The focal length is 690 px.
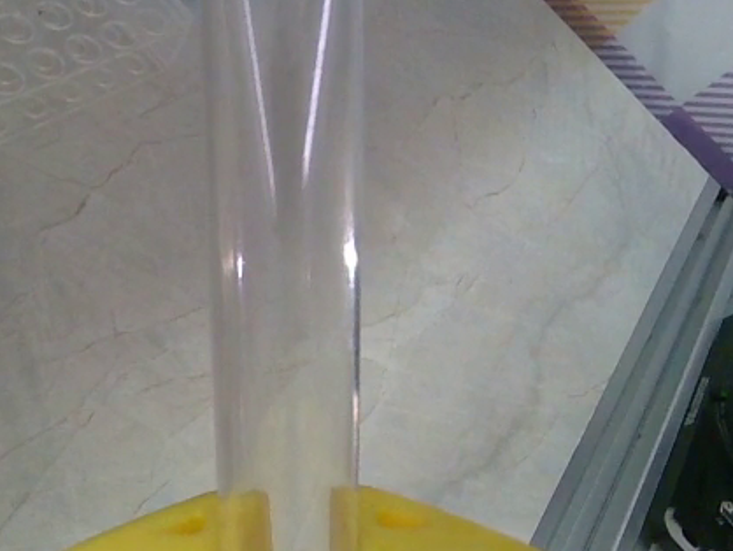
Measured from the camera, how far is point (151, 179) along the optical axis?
291 mm

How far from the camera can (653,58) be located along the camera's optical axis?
2.100ft

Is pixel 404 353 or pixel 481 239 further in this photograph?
pixel 481 239

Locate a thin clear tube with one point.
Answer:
(283, 193)

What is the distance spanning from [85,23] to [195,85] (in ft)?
0.221

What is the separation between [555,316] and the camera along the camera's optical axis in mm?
397

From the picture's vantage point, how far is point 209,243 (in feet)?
0.944

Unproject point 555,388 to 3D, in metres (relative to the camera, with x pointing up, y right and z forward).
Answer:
(-0.058, 0.096, 0.370)

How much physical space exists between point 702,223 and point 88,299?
0.461 m

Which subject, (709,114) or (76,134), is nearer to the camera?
(76,134)

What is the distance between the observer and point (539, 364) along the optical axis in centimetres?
37.2

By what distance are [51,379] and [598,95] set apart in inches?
18.19

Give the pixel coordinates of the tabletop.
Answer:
[519, 283]

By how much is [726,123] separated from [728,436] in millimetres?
347

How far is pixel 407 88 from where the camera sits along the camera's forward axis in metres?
0.421

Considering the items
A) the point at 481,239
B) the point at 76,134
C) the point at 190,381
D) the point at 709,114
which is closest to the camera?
the point at 190,381

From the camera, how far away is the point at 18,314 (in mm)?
234

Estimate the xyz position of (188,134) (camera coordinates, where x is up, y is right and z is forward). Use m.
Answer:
(0.066, -0.083, 0.314)

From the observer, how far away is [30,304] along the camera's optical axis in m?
0.239
